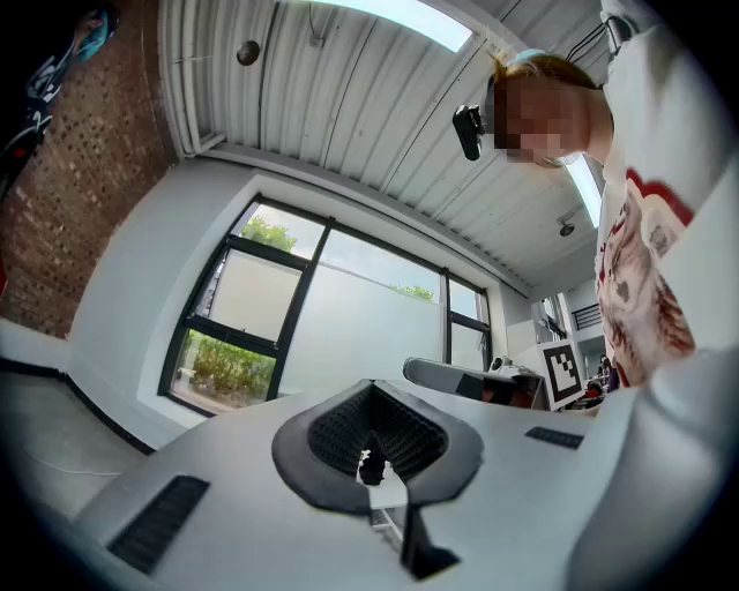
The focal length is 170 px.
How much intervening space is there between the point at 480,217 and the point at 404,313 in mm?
1650

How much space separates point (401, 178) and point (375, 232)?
720mm

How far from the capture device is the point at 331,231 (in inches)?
80.40

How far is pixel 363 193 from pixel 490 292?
256.7 centimetres

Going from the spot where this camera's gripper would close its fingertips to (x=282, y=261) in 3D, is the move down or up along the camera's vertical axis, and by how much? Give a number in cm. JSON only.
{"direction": "up", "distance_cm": 37.0}

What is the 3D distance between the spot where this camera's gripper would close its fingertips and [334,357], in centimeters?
156.5

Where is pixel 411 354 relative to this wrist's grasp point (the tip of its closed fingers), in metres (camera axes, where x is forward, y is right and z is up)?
(1.755, 0.421, -0.640)

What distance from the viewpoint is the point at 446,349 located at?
6.608ft

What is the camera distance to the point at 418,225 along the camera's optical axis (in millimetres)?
2054

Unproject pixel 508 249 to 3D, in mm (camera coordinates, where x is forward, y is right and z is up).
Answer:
(2346, 2173, 699)

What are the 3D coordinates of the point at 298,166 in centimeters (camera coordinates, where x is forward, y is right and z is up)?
(159.6, -83.1, 140.9)

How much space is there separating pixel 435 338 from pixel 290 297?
5.749 feet

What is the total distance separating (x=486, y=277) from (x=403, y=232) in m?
1.628

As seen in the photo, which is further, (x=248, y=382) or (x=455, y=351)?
(x=455, y=351)

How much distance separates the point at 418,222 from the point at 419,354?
1.588m

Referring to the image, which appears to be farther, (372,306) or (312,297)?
(372,306)

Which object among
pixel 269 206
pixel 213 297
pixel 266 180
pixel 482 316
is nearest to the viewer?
pixel 213 297

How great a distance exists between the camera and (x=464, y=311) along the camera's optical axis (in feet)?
8.220

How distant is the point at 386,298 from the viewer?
1998 millimetres

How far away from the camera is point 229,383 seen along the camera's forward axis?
109.6cm

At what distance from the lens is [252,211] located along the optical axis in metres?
1.692

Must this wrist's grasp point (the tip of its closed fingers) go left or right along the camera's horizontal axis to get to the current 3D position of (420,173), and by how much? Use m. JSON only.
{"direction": "right", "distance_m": 0.521}

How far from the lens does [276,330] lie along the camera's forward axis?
4.768 feet

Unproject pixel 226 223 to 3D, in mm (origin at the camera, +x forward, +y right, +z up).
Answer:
(1349, -1442, 691)

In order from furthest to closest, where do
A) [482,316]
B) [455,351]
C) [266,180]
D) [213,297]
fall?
[482,316] → [455,351] → [266,180] → [213,297]

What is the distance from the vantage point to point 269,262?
5.312 feet

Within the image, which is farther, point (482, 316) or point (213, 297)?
point (482, 316)
